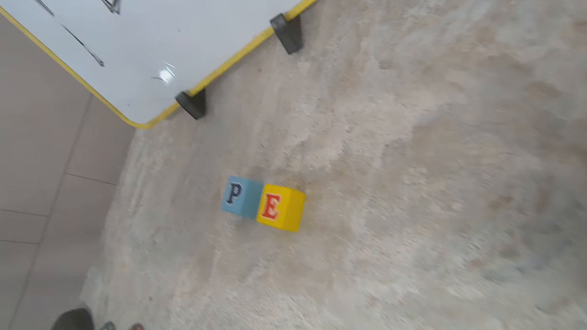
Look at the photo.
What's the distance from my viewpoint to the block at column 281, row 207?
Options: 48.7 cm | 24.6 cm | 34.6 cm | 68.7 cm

24.6 cm

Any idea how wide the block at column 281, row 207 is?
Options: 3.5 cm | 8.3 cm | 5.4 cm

3.5 cm

